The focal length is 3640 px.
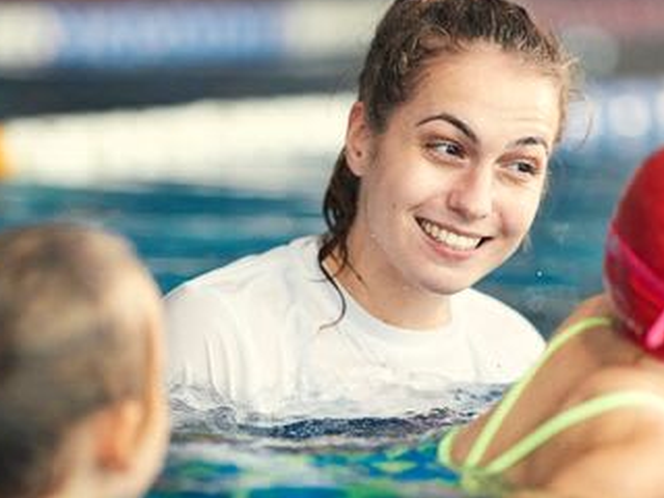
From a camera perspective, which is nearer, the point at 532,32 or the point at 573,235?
the point at 532,32

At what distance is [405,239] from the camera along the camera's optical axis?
6.34 metres

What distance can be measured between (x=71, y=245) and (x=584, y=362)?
3.60 feet

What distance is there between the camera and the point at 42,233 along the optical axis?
162 inches

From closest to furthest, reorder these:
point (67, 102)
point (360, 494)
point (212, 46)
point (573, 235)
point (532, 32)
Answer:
point (360, 494), point (532, 32), point (573, 235), point (67, 102), point (212, 46)

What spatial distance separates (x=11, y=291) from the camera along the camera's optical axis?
4.00 m

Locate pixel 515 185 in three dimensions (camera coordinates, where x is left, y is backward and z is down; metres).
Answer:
(-0.32, -6.36, -0.11)

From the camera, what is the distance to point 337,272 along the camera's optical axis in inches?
267

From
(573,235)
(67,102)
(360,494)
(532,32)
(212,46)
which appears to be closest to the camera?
(360,494)

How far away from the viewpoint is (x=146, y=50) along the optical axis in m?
19.5

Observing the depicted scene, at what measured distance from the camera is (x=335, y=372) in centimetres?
667

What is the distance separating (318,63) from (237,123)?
13.8 ft

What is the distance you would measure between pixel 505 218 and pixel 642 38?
1562 cm

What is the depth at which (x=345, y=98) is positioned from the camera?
57.3 feet

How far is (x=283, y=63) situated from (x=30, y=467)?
1589cm

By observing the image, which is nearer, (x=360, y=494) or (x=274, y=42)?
(x=360, y=494)

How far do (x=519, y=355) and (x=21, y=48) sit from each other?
11862mm

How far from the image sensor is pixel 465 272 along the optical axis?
6372 millimetres

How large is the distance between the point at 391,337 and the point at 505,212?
48cm

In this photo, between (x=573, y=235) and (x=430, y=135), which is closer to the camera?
(x=430, y=135)

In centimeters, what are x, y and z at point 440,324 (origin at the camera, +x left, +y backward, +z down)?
(-21, -692, 14)

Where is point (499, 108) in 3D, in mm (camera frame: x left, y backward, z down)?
(-284, -6197, -238)

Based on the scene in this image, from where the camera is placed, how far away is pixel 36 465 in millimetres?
4076
